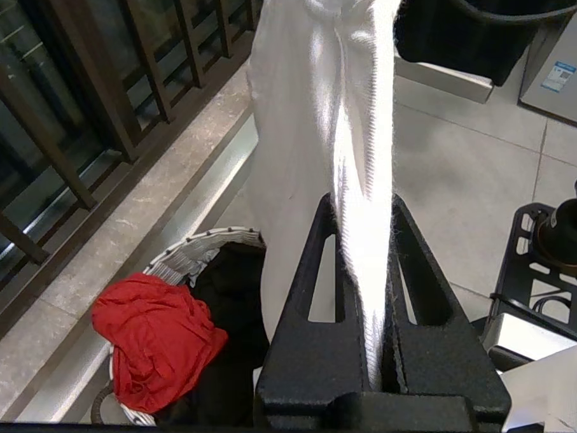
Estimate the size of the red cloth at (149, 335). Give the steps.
Physical span ≈ 21.6 cm
Opposite edges: (113, 284), (189, 390)
Span in the image = sqrt((189 - 113)^2 + (390 - 284)^2) = 130 px
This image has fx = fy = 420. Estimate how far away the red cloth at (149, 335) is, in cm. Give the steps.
Depth = focal length * physical span / span in the image = 420 * 21.6 / 130 = 69.8 cm
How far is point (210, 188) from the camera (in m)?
1.102
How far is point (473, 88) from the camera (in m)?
1.604
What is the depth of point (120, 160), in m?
0.907
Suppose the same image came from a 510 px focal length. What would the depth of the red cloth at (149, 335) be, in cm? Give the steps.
Depth = focal length * physical span / span in the image = 510 * 21.6 / 130 = 84.7 cm
